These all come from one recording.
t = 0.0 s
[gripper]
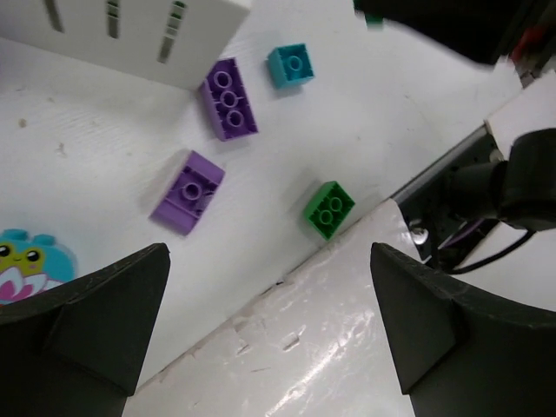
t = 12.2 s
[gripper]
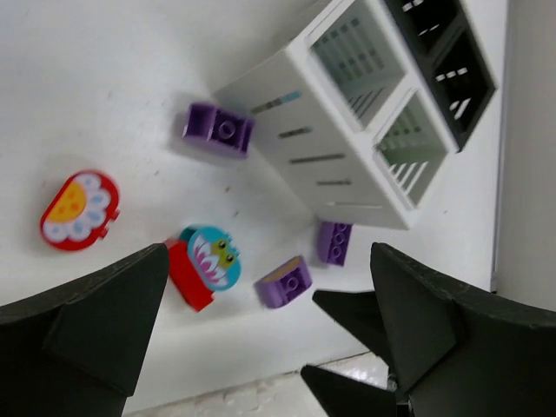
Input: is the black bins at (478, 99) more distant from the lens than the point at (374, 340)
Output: Yes.
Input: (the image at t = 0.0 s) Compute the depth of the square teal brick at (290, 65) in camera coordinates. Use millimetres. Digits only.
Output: 298
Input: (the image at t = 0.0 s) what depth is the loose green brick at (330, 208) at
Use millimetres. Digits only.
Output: 316
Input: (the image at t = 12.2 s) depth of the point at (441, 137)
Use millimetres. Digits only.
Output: 321
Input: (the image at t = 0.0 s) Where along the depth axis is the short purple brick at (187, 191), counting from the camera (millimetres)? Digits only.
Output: 263
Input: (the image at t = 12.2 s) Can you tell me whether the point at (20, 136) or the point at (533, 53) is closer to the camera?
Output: point at (20, 136)
